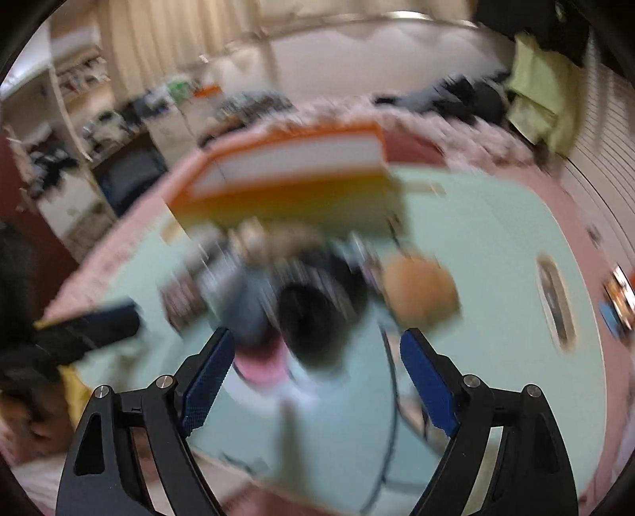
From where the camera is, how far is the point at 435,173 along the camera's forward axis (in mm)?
278

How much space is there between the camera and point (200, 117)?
1.19 m

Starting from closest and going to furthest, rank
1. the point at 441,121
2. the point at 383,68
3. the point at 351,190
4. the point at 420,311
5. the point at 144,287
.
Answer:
the point at 420,311 < the point at 351,190 < the point at 144,287 < the point at 441,121 < the point at 383,68

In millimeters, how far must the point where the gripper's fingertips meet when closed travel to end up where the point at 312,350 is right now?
30

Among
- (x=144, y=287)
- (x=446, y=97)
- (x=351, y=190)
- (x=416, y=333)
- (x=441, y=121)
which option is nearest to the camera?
(x=416, y=333)

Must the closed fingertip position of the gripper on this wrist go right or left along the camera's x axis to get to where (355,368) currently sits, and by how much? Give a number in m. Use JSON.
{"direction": "right", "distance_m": 0.025}

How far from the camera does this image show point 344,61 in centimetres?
98.3

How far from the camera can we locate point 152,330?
0.20 metres

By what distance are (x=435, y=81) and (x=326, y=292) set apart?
140.0cm

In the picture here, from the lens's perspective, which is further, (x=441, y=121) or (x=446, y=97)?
(x=446, y=97)

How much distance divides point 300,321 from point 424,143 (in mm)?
382

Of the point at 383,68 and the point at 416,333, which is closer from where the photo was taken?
the point at 416,333

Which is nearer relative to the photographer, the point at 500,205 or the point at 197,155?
the point at 500,205

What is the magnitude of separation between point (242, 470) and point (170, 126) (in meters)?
1.68

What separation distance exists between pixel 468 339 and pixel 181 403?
0.17 meters

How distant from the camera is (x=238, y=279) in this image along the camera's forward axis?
18.5cm

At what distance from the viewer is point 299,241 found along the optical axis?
0.606 ft

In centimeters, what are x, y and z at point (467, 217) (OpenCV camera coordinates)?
(15.9, -5.1, 21.6)

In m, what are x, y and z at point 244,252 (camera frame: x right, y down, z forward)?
(-0.061, -0.012, 0.203)

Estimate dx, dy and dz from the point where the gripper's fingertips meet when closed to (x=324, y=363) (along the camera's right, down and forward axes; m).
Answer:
(0.005, 0.029, 0.025)

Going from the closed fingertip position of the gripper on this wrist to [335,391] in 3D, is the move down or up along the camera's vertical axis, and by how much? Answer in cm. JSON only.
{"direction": "down", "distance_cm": 4.3}

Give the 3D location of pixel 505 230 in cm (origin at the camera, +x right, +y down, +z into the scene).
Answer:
(19.7, -3.7, 19.4)

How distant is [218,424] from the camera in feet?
0.44

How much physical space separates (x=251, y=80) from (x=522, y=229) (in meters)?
1.65

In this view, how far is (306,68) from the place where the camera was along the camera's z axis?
1067 millimetres

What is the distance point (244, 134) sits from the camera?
1.14 meters
